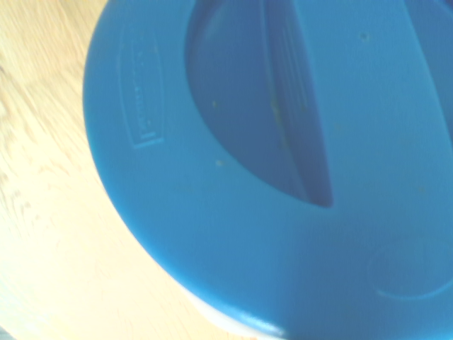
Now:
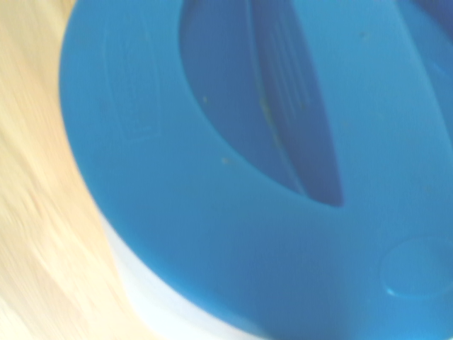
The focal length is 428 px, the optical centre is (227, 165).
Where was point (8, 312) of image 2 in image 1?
out of view
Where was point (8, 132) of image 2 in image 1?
out of view
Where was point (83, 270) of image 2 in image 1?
[54, 175]
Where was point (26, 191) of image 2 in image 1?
out of view
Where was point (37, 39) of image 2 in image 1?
out of view
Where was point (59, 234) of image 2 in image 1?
[22, 124]
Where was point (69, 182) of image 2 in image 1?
[37, 54]
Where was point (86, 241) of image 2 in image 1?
[60, 140]
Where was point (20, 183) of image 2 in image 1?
out of view
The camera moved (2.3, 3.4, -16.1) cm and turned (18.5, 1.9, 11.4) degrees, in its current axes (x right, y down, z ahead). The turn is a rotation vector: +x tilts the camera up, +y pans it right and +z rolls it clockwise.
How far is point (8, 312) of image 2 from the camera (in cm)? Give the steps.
Match in image 1: out of view, so can't triangulate
Depth ≈ 48.9 cm
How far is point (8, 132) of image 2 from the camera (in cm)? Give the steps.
Match in image 1: out of view, so can't triangulate
Depth ≈ 44.8 cm
